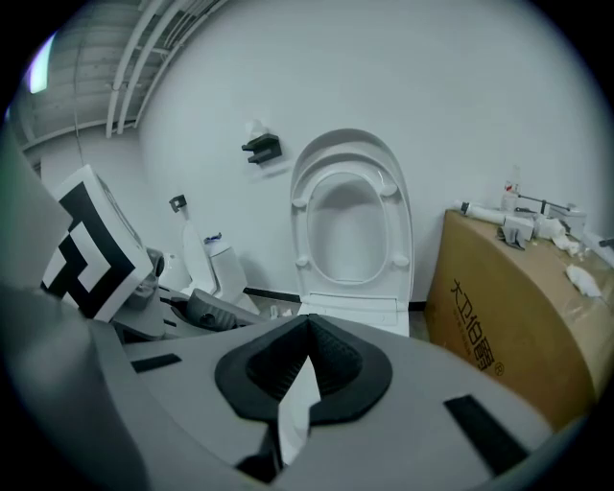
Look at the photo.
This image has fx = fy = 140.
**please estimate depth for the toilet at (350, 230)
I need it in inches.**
about 17.9 in

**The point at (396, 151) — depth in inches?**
about 19.0 in

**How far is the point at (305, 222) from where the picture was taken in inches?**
about 17.2 in

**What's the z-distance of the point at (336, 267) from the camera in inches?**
about 19.5 in

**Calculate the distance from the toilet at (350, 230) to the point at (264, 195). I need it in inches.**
about 22.7 in

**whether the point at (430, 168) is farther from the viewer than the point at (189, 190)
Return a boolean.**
false

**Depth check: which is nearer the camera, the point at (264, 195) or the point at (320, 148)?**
the point at (320, 148)

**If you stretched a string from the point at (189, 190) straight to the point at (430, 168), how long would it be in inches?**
about 66.6 in

